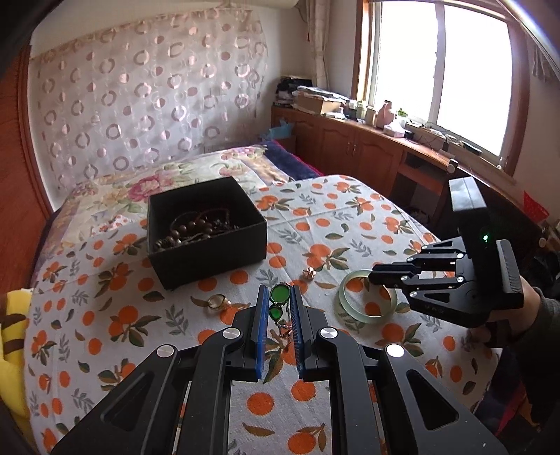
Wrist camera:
Prompt: Do you think the point at column 202, row 224 or the point at column 391, row 182 is closer to the camera?
Response: the point at column 202, row 224

Prompt: Estimate the real-world distance between the point at column 144, row 244 and the point at column 241, row 202. Use meters. Roughly is fine.
Response: roughly 0.15m

Prompt: What depth would a depth sensor at the camera report for the point at column 349, row 261, in meters? Roughly is fine.
Response: roughly 0.26m

Prompt: Taking depth into account, what's the distance between the point at column 349, row 261 and the point at column 251, row 351, in meters? Roughly is fine.
Response: roughly 0.22m

Prompt: From the point at column 202, row 224, how far is the point at column 391, row 182, in meters? Roughly is fine.
Response: roughly 1.31m

